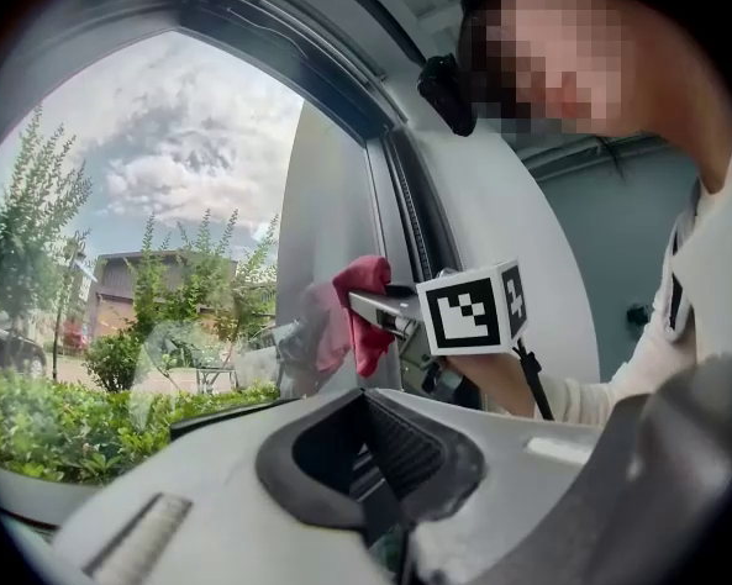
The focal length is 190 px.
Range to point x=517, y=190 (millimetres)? Looks like 305 millimetres.
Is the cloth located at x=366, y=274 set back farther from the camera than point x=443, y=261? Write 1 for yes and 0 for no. 0
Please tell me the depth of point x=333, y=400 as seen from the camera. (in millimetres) Roughly 89 millimetres.
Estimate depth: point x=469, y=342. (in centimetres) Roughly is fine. 13 centimetres.
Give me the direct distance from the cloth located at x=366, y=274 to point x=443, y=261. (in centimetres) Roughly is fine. My estimate is 22 centimetres.
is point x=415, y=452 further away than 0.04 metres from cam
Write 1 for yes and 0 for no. 1
